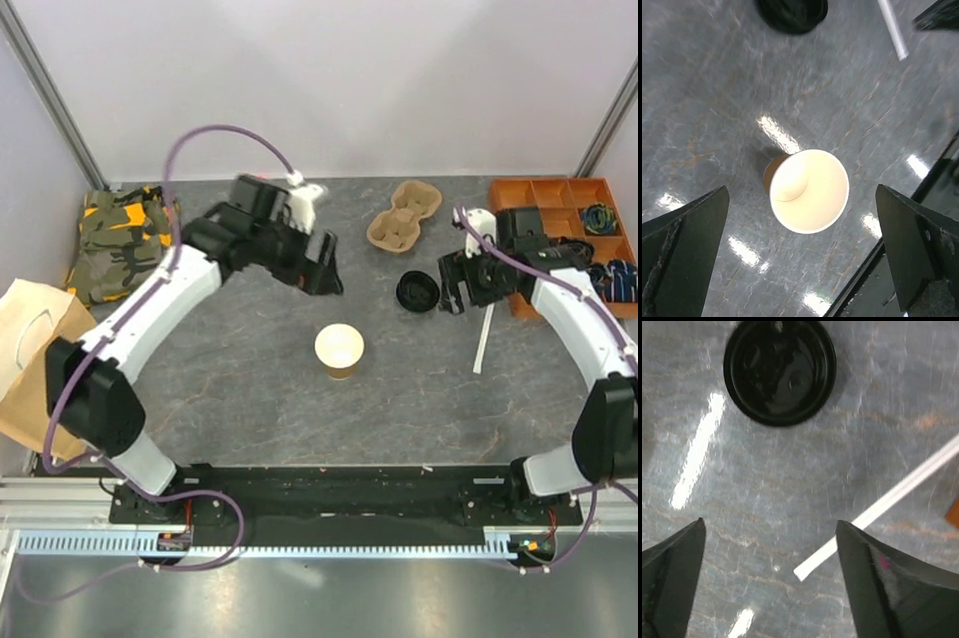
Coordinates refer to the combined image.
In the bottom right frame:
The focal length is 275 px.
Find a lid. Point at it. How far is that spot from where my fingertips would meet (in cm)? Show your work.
Where the fingertips would meet: at (769, 528), depth: about 14.9 cm
Lid: at (780, 370), depth: about 23.2 cm
Forward = object depth - fingertip depth = 23.2 - 14.9 = 8.3 cm
Right of the fingertips: about 0.7 cm
Down from the fingertips: about -12.2 cm
Straight-line distance = sqrt(forward^2 + right^2 + down^2) = sqrt(8.3^2 + 0.7^2 + (-12.2)^2) = 14.8 cm
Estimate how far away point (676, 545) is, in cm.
10.7
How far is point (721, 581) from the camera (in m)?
0.310
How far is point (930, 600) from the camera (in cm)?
6.1
